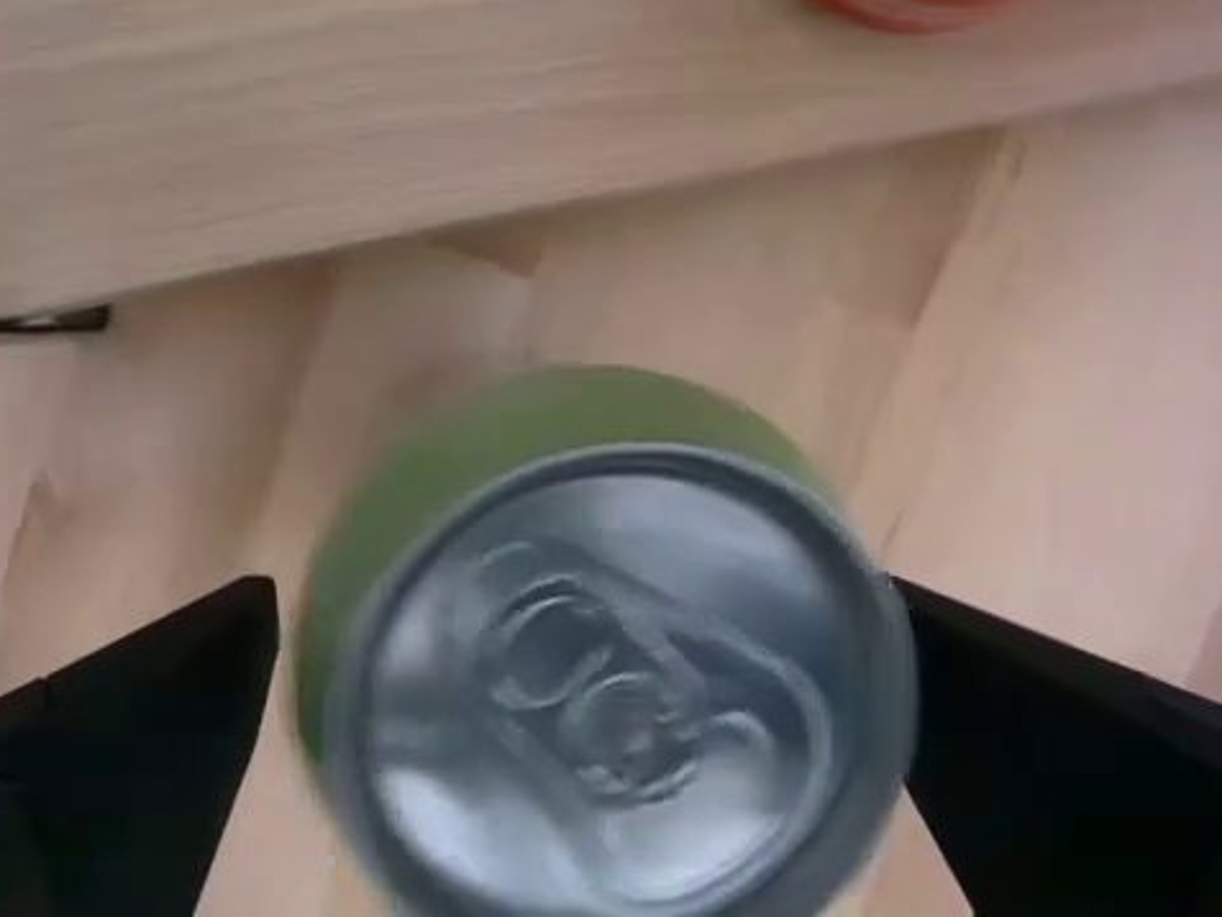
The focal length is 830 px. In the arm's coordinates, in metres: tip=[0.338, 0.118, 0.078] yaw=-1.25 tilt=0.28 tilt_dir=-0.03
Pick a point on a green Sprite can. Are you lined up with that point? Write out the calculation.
Green Sprite can: at (605, 662)
Spot straight below the gripper: (573, 603)
Error right in the image ≈ -0.004 m
Error up in the image ≈ 0.003 m
Image right, in the arm's axes = (cos(yaw), sin(yaw)) = (cos(-1.25), sin(-1.25)) = (0.315, -0.949)
Image up, in the arm's axes = (-sin(yaw), cos(yaw)) = (0.949, 0.315)
Move = error right × image right + error up × image up = -0.004 × (0.315, -0.949) + 0.003 × (0.949, 0.315) = (0.002, 0.005) m
Target = tip + move = (0.338, 0.118) + (0.002, 0.005) = (0.340, 0.123) m
Length of the move = √(0.002² + 0.005²) = 0.005 m
Lined up (within 0.02 m)? 0.005 < 0.02, so yes
